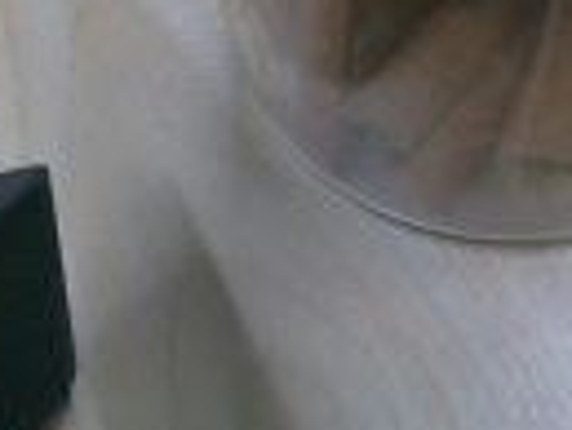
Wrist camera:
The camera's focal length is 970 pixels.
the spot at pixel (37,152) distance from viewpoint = 11.2 centimetres.
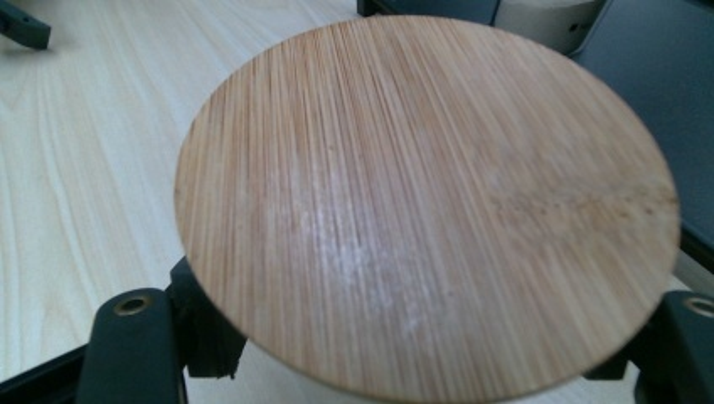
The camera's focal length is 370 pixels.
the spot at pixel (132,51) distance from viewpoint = 24.7 centimetres.
